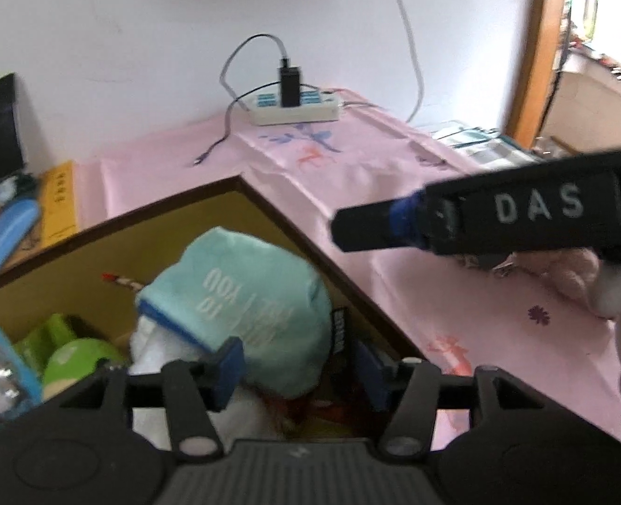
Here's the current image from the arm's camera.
What distance is the spot @ (x=245, y=295) from the camera at? In inches, please.
7.3 in

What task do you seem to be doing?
Apparently picking up or placing an item in a box

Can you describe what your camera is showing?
A black gripper is over an open box holding a light teal fabric item with white lettering and some green objects, on a table with a pink cloth where a white power strip sits near the wall, while a black arm-like part marked "DAS" reaches in from the right.

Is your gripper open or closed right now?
Open

